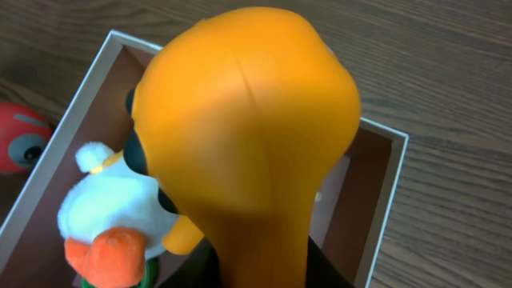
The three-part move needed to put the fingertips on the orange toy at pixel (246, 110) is 0.1 centimetres left, 5.3 centimetres up and 1.5 centimetres back.
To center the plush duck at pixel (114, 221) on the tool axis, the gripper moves 8.4 centimetres left and 3.7 centimetres down.
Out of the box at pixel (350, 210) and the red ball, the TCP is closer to the box.
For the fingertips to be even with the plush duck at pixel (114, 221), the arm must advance 5.0 centimetres.
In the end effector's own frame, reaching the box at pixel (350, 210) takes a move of 7.0 centimetres right, 5.1 centimetres down and 7.8 centimetres forward.
